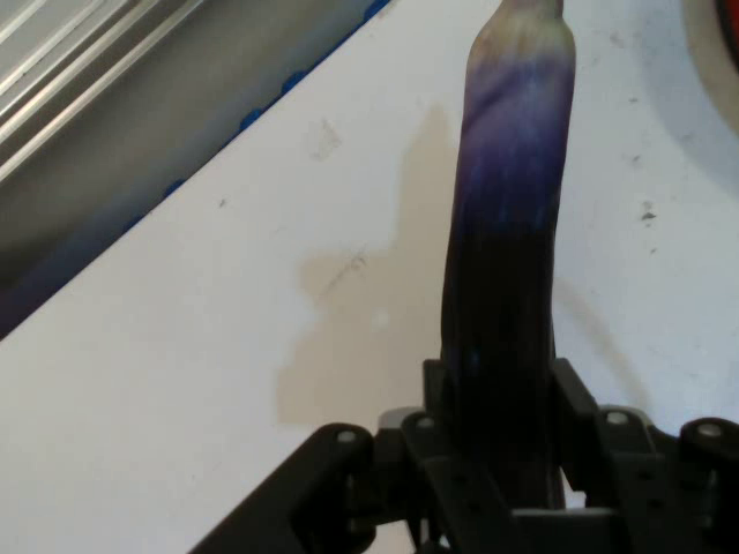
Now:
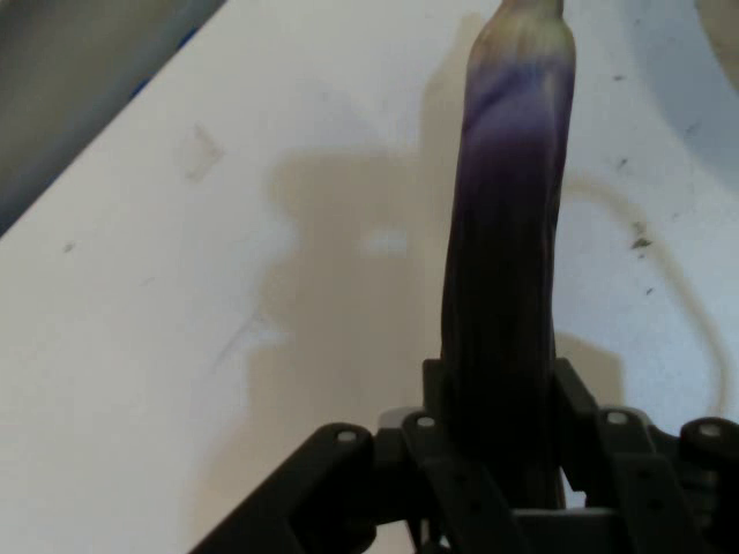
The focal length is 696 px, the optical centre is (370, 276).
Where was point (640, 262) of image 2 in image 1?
[648, 231]
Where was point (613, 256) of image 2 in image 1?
[628, 225]
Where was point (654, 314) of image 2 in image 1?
[656, 268]
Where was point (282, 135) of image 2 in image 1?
[387, 130]
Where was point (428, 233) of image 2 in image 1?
hidden
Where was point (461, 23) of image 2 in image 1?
hidden
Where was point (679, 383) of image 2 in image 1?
[672, 319]
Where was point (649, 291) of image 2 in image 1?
[653, 251]
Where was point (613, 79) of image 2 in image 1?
[633, 100]
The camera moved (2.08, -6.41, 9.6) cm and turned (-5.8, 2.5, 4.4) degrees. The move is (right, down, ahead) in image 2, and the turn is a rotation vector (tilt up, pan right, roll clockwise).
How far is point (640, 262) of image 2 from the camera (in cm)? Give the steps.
Match in image 1: (648, 231)
Lens distortion: small
Corrected for the turn = (648, 231) rotated by (5.8, -2.5, -4.4) degrees = (610, 141)
Shift in y = 141 - 262 = -121 px
Pixels from centre = 141 - 276 = -135 px
Depth = (focal length × move down - pixels from centre × move ahead) / shift = (696 × (-6.41) - (-135) × 9.6) / (-121) = (-4461.36 - (-1296)) / (-121) = -3165.36 / (-121) = 26.2 cm
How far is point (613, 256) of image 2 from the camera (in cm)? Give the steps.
Match in image 1: (628, 225)
Lens distortion: small
Corrected for the turn = (628, 225) rotated by (5.8, -2.5, -4.4) degrees = (590, 136)
Shift in y = 136 - 256 = -120 px
Pixels from centre = 136 - 276 = -140 px
Depth = (focal length × move down - pixels from centre × move ahead) / shift = (696 × (-6.41) - (-140) × 9.6) / (-120) = (-4461.36 - (-1344)) / (-120) = -3117.36 / (-120) = 26.0 cm
